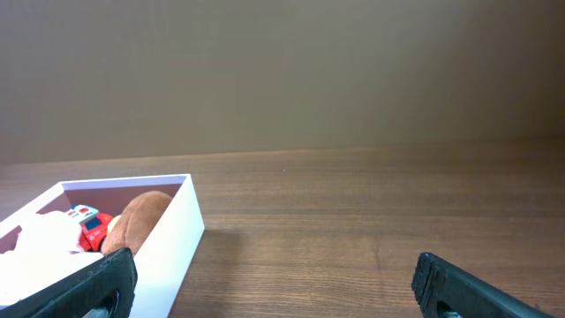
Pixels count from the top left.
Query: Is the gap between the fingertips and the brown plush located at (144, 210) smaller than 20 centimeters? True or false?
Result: false
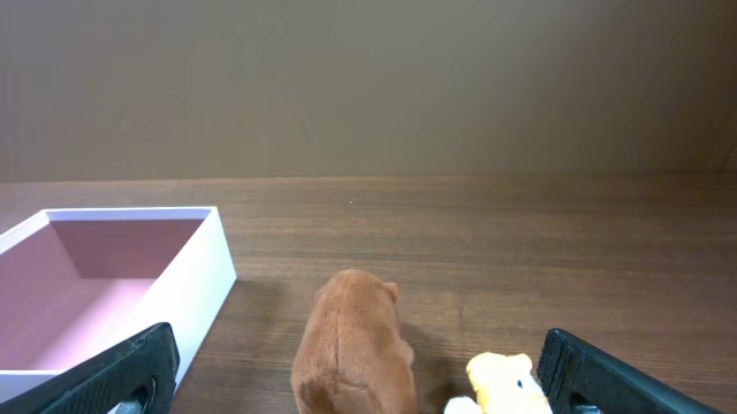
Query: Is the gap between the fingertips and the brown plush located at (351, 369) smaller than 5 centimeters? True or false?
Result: false
